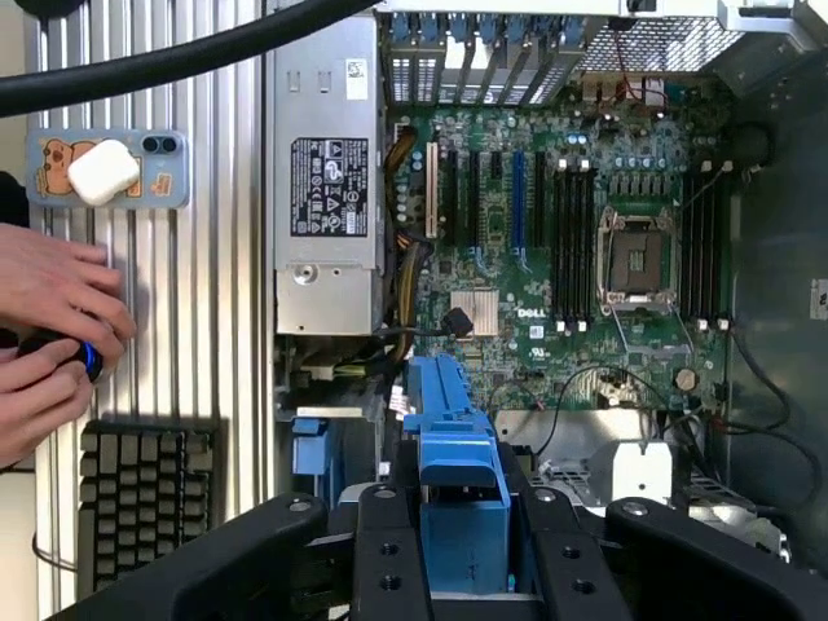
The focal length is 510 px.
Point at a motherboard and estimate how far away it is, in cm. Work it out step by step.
Position in the image: (573, 216)
Endpoints: (560, 99), (564, 407)
Size in pixels = √((564 − 560)² + (407 − 99)²) = 308 px
Physical size ≈ 29.5 cm
Depth = focal length × physical size / size in pixels = 510 × 29.5 / 308 = 48.8 cm
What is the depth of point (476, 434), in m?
0.13
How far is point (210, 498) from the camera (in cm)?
48.8
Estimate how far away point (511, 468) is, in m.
0.13
